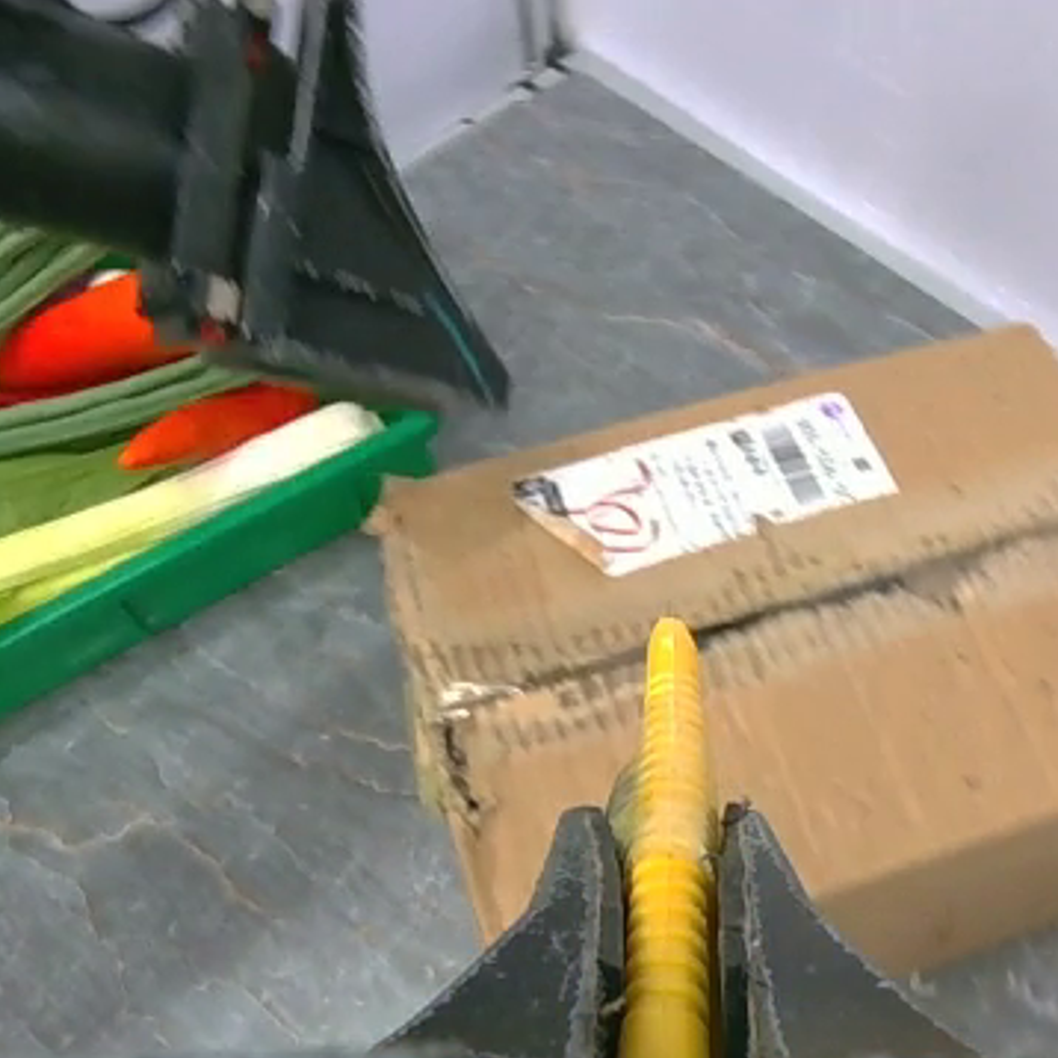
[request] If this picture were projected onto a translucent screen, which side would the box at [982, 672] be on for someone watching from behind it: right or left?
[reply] left
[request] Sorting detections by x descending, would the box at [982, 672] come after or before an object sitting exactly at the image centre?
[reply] before
